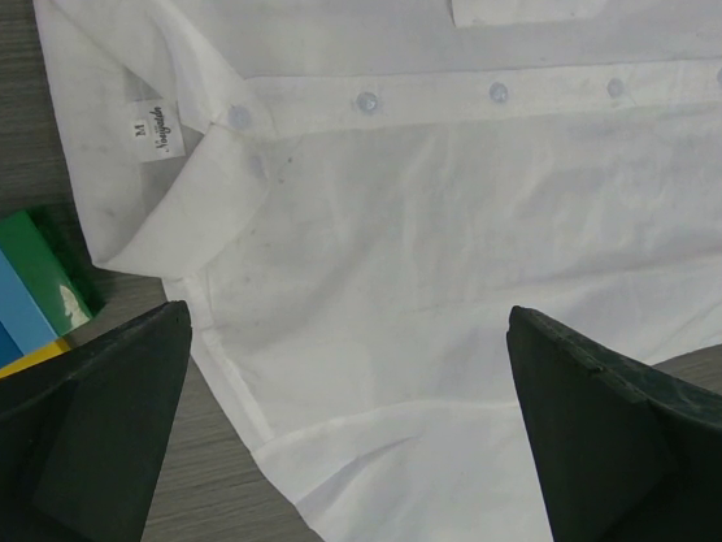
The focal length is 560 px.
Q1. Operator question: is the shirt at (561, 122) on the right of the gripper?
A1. Yes

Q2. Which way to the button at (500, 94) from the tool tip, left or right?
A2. Right

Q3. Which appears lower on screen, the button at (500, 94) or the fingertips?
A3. The fingertips

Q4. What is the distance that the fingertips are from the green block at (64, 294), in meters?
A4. About 0.195 meters

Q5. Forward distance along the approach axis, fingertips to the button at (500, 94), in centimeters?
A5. About 21.4 centimeters

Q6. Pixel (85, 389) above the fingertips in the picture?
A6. No

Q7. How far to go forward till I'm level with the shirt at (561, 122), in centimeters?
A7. About 21.1 centimeters

